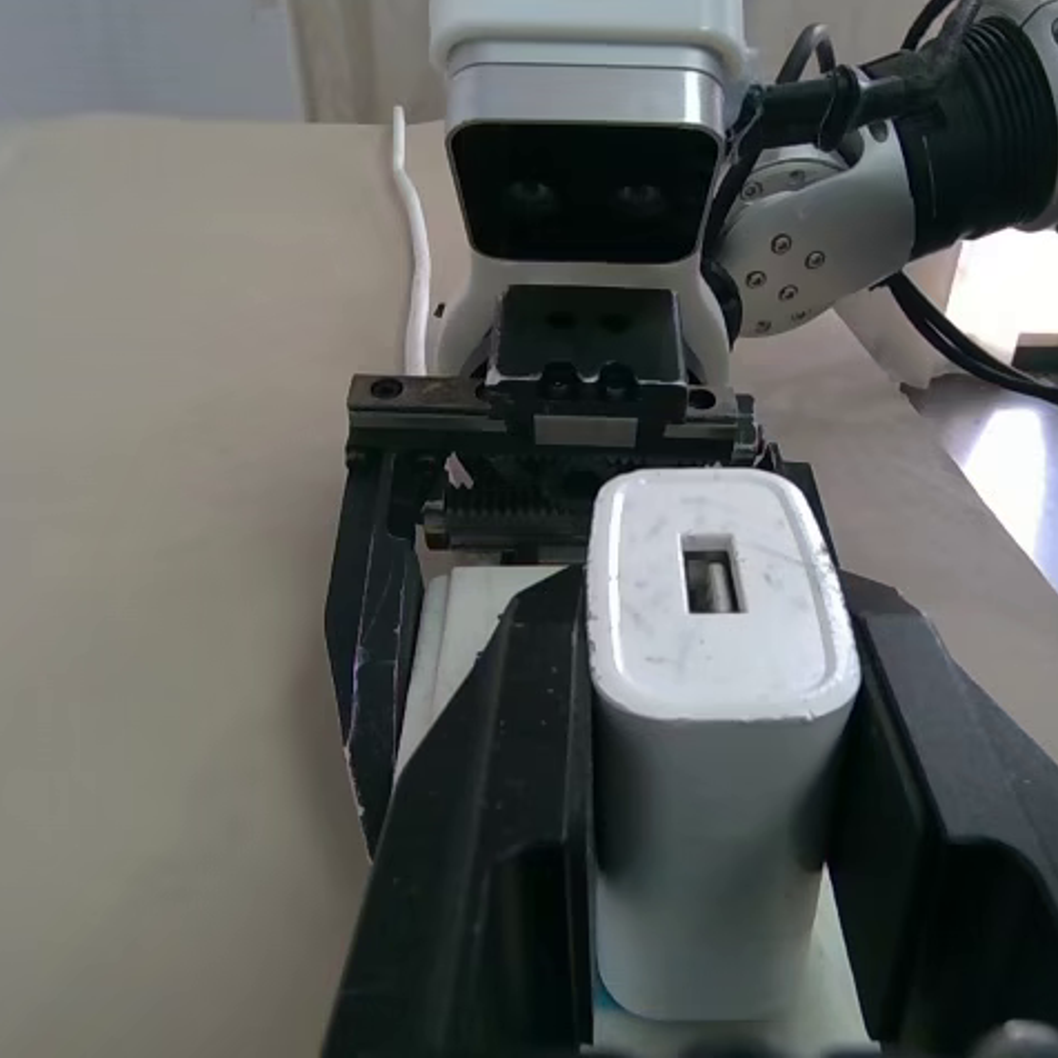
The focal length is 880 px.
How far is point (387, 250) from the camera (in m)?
0.391
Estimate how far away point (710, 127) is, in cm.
12.1
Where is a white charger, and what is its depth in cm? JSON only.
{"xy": [719, 725], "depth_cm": 6.7}
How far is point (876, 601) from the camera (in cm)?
8.5
